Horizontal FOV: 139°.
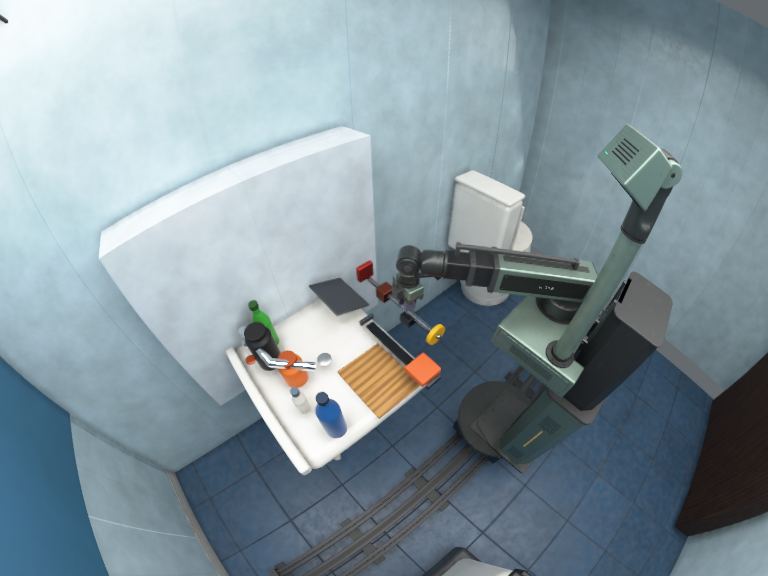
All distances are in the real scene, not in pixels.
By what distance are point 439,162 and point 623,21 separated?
1.771 metres

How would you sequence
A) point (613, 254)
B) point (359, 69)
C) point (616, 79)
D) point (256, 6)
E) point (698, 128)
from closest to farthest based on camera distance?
1. point (613, 254)
2. point (256, 6)
3. point (359, 69)
4. point (698, 128)
5. point (616, 79)

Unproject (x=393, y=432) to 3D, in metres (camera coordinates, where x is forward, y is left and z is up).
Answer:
(1.691, -0.055, -0.832)

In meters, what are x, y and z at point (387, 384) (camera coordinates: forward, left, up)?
(0.988, -0.011, -0.311)

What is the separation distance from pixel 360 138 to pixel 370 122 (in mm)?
246

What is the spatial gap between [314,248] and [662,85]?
2.399m

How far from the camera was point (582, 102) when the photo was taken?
1.742m

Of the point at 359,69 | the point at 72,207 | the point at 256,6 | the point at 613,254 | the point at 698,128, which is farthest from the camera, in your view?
the point at 698,128

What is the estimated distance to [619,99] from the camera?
1501 millimetres

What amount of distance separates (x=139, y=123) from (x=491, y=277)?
1.064 meters

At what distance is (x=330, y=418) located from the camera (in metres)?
0.751

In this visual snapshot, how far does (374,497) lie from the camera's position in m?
1.424

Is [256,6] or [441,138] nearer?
[256,6]

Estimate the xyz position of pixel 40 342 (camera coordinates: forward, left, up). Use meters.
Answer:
(0.605, 1.176, -0.187)

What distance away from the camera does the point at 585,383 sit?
2.594 feet

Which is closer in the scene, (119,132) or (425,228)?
(119,132)

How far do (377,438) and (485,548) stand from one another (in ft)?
2.909

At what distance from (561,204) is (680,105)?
1.365 meters

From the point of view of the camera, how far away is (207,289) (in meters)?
0.873

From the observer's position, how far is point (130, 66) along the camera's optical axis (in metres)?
0.480

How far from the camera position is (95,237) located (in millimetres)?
654

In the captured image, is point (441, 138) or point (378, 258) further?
point (378, 258)

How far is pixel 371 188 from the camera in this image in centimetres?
111.4
